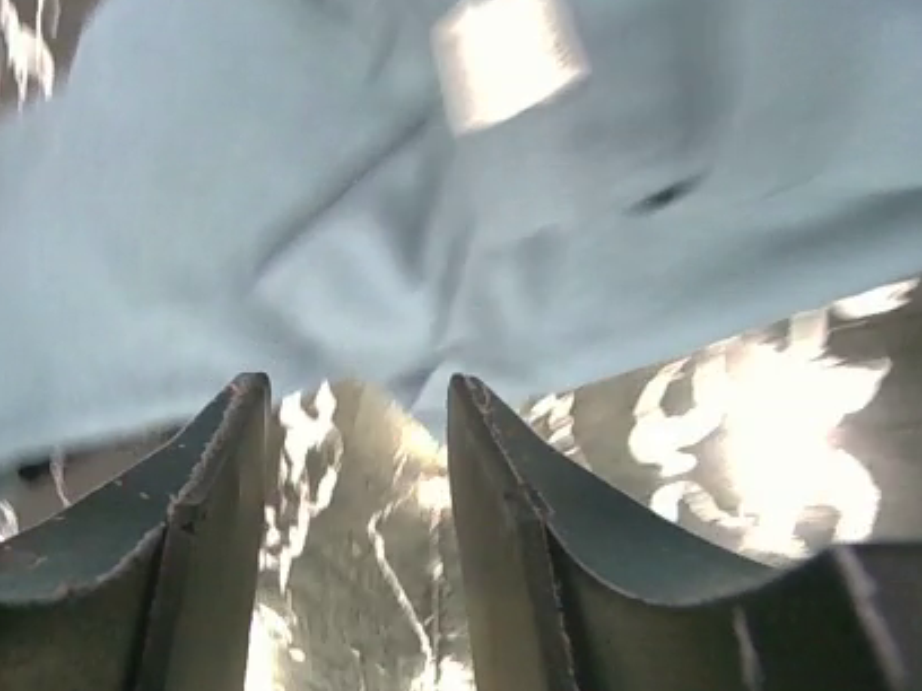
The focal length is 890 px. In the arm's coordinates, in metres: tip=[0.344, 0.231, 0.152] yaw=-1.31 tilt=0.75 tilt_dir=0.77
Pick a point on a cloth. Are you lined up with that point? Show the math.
Cloth: at (380, 163)
Going straight down, the gripper lands at: (541, 257)
Offset right in the picture: about -0.052 m
Offset up in the picture: about 0.025 m
Picture right, in the arm's axes = (cos(yaw), sin(yaw)) = (cos(-1.31), sin(-1.31)) = (0.258, -0.966)
Picture up, in the arm's axes = (-sin(yaw), cos(yaw)) = (0.966, 0.258)
Move = offset right * picture right + offset up * picture up = -0.052 * (0.258, -0.966) + 0.025 * (0.966, 0.258) = (0.011, 0.057) m
Goal = tip + move = (0.344, 0.231) + (0.011, 0.057) = (0.355, 0.288) m
Length of the move = sqrt(0.011^2 + 0.057^2) = 0.058 m
Lined up (within 0.02 m)? 0.058 >= 0.02, so no
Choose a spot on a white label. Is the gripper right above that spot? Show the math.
White label: at (511, 48)
Going straight down, the gripper lands at: (541, 257)
Offset right in the picture: about -0.012 m
Offset up in the picture: about 0.060 m
Picture right, in the arm's axes = (cos(yaw), sin(yaw)) = (cos(-1.31), sin(-1.31)) = (0.258, -0.966)
Picture up, in the arm's axes = (-sin(yaw), cos(yaw)) = (0.966, 0.258)
Move = offset right * picture right + offset up * picture up = -0.012 * (0.258, -0.966) + 0.060 * (0.966, 0.258) = (0.055, 0.027) m
Goal = tip + move = (0.344, 0.231) + (0.055, 0.027) = (0.399, 0.258) m
Length of the move = sqrt(0.055^2 + 0.027^2) = 0.061 m
Lined up (within 0.02 m)? 0.061 >= 0.02, so no
